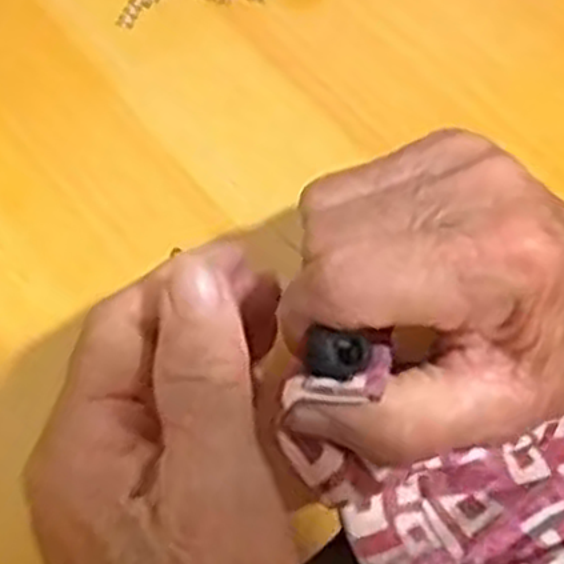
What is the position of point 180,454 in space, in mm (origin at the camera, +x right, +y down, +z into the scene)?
(-23, 38, 224)

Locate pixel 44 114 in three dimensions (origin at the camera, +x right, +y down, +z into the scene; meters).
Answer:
(-0.092, -0.065, 0.361)

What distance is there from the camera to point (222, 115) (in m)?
0.367

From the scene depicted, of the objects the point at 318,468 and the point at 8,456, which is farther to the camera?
the point at 8,456

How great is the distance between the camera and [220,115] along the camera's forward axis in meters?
0.368

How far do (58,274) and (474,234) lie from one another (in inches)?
6.07

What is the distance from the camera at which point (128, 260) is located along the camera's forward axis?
337 mm

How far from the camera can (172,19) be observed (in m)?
0.384

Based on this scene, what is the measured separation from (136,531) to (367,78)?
0.746 ft

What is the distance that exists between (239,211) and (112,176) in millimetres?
49

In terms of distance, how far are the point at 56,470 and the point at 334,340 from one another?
7.6 centimetres

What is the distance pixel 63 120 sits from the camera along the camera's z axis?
14.18 inches

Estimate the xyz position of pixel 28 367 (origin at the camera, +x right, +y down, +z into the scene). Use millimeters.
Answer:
(-83, 27, 316)

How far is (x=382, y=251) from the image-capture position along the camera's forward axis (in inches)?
9.58

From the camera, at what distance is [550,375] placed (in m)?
0.262

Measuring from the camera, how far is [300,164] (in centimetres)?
36.0

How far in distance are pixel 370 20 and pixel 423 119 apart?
0.174ft

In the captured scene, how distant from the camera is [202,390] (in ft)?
0.754
